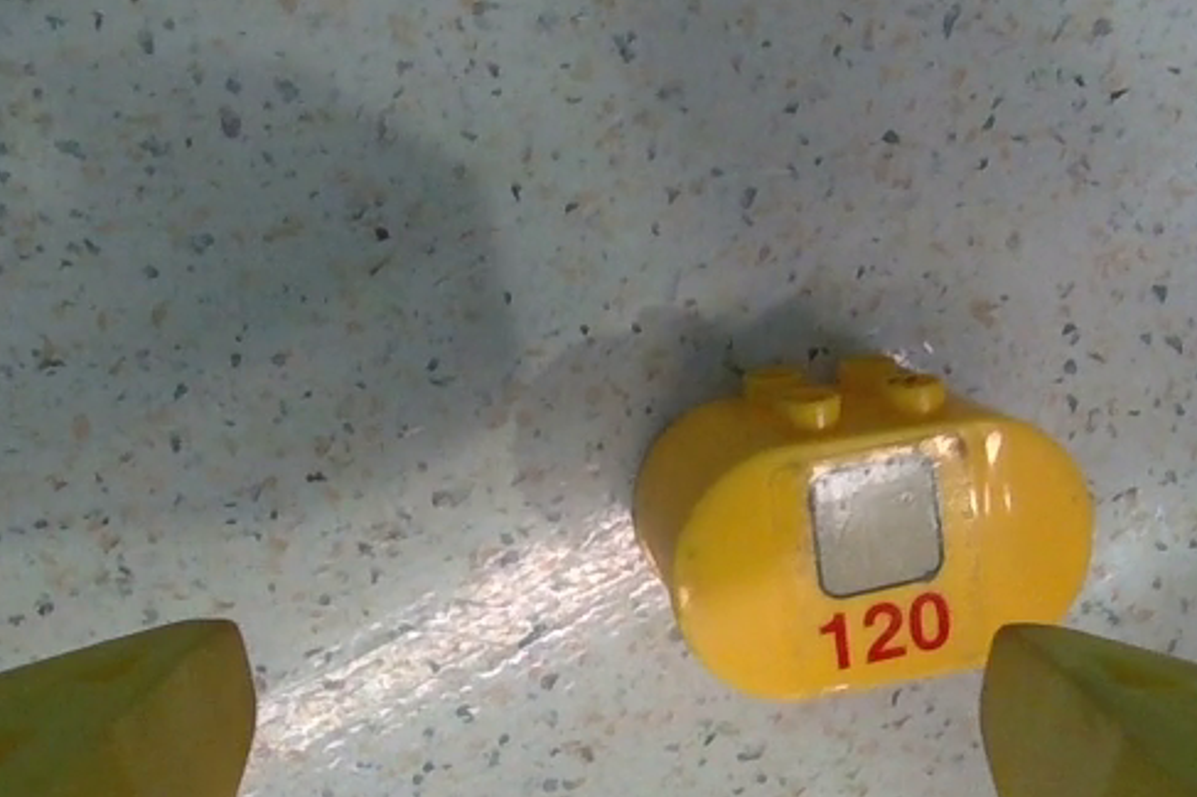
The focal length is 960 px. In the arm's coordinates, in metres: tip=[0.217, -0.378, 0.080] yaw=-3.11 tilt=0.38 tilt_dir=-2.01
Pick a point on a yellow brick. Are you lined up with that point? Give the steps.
Yellow brick: at (861, 562)
Going straight down, the gripper lands at: (544, 477)
Offset right in the picture ~ 0.042 m
Offset up in the picture ~ -0.005 m
Picture right, in the arm's axes = (cos(yaw), sin(yaw)) = (cos(-3.11), sin(-3.11)) = (-1.000, -0.032)
Picture up, in the arm's axes = (-sin(yaw), cos(yaw)) = (0.032, -1.000)
Move = offset right * picture right + offset up * picture up = 0.042 * (-1.000, -0.032) + (-0.005) * (0.032, -1.000) = (-0.042, 0.004) m
New position = tip + move = (0.217, -0.378) + (-0.042, 0.004) = (0.175, -0.374) m
Distance to move = sqrt((-0.042)**2 + 0.004**2) = 0.042 m
Lined up (within 0.02 m)? 0.042 >= 0.02, so no
